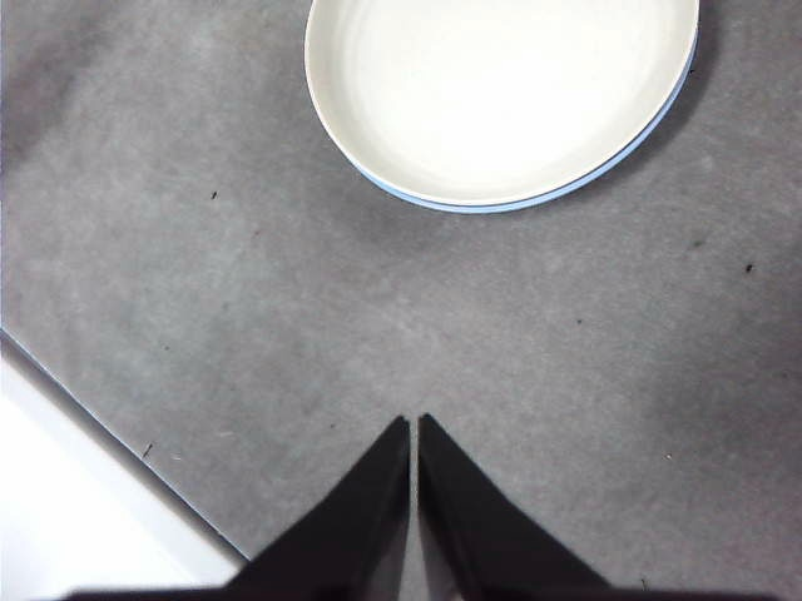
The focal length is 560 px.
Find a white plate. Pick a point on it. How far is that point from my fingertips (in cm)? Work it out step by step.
Where the fingertips would meet: at (415, 434), depth ≈ 12.3 cm
White plate: at (469, 105), depth ≈ 31.2 cm
Ahead = object depth − fingertip depth = 31.2 − 12.3 = 18.9 cm
Right of the fingertips ≈ 3.1 cm
Down from the fingertips ≈ -13.6 cm
Straight-line distance = √(ahead² + right² + down²) = √(18.9² + 3.1² + (-13.6)²) = 23.5 cm
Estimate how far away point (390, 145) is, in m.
0.314
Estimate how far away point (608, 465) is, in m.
0.257
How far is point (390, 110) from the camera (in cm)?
32.5
